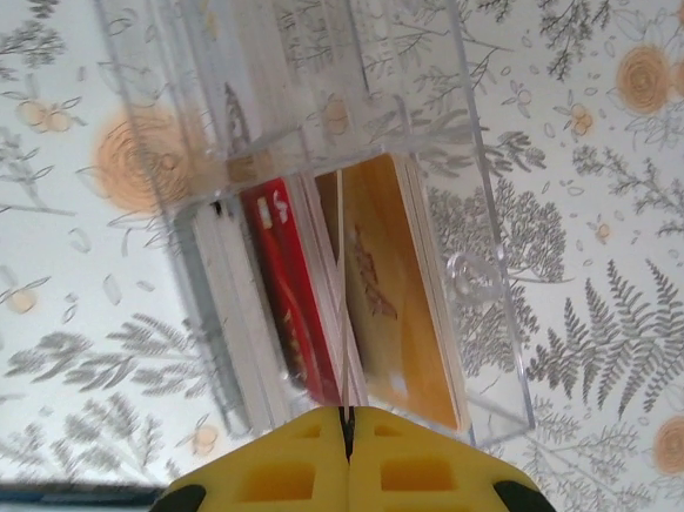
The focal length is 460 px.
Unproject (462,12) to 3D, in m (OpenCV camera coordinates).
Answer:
(0.063, -0.126, 0.236)

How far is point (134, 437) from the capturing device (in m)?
0.207

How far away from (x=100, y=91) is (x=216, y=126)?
0.161 ft

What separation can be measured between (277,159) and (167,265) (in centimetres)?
7.0

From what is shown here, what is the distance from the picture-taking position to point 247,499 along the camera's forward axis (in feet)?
0.215

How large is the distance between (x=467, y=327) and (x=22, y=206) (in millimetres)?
219

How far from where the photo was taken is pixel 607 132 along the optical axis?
26.8 cm

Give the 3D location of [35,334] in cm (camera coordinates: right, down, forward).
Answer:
(-13.0, 3.3, 19.3)

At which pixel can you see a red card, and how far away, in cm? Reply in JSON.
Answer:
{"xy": [300, 291], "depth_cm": 14.5}

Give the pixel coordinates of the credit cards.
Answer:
(386, 268)

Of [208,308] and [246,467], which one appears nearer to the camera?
[246,467]

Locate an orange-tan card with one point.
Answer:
(415,338)

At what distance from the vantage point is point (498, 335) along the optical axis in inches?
10.15

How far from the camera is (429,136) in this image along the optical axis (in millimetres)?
236

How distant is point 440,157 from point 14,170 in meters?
0.193

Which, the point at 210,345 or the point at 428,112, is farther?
the point at 428,112

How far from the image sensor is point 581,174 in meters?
0.265

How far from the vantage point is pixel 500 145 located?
248 mm

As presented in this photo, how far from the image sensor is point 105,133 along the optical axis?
0.194m

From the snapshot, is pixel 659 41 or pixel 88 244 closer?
pixel 88 244
